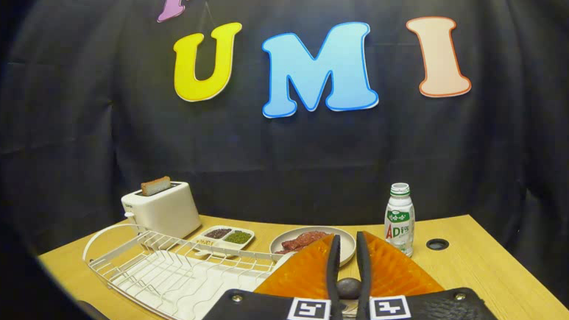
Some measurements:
Depth estimate for the dish rack seen at (181, 273), please. Use inches. A rough figure will do. Just the number. Answer: 17
What's the depth of the desk seen at (497, 284) in this frame? Use inches. A rough figure will do. Just the number. Answer: 9
Tell me how far into the scene the small bottle seen at (400, 218) sits, measured from the camera. Use inches. A rough figure will do. Just the number. Answer: 15
When you look at this photo, can you tell me which of the two, the orange plate seen at (306, 273) or pixel (221, 205), is positioned farther away from the camera that took it? Answer: pixel (221, 205)
